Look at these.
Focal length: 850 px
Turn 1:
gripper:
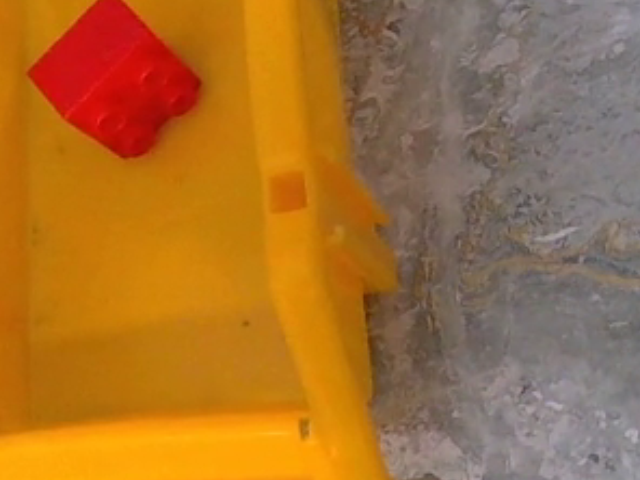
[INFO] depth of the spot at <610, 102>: 21.0 cm.
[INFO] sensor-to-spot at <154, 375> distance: 22.8 cm.
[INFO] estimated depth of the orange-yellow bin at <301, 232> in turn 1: 14.4 cm.
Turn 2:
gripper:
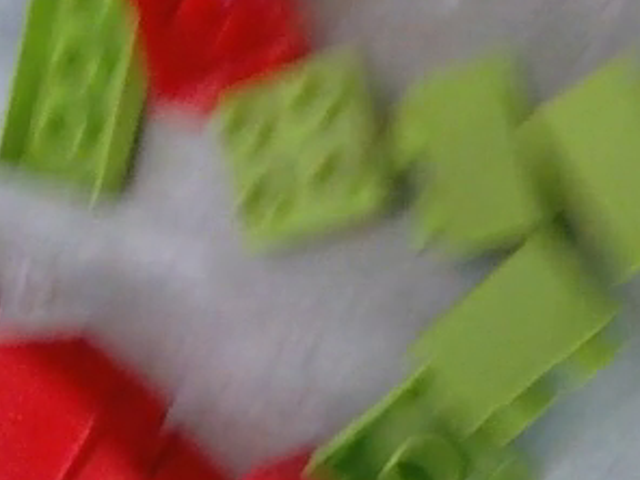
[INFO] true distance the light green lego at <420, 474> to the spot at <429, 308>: 3.7 cm.
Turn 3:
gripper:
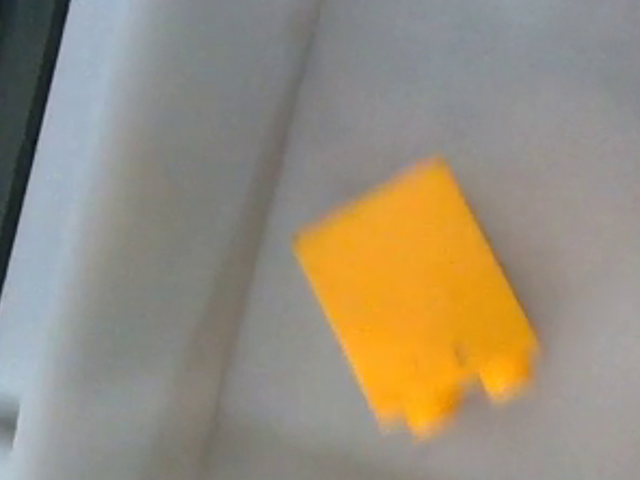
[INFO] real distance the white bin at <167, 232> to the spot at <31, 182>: 2.9 cm.
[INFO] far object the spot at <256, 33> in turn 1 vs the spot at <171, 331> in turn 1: The spot at <171, 331> in turn 1.
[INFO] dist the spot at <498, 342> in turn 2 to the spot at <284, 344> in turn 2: 6.2 cm.
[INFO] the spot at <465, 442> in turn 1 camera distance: 20.2 cm.
